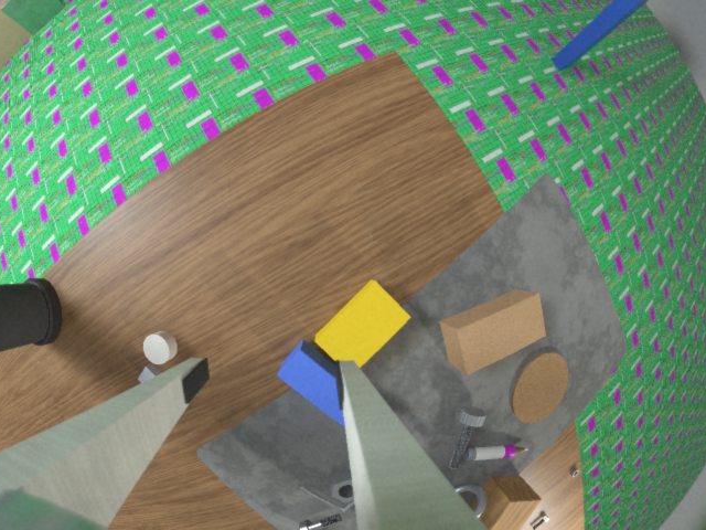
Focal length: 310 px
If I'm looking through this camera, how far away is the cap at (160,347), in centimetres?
Roughly 25.3 centimetres from the viewpoint.
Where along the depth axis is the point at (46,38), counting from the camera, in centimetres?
Approximately 84.9 centimetres.
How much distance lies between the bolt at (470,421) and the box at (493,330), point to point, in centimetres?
About 10.2 centimetres, straight-line.
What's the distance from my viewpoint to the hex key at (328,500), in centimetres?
I'd say 28.5 centimetres.
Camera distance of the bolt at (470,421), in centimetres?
Its depth is about 27.6 centimetres.
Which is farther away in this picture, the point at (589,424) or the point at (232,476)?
The point at (589,424) lies farther out.
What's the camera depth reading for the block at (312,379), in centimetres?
Somewhere near 24.7 centimetres.
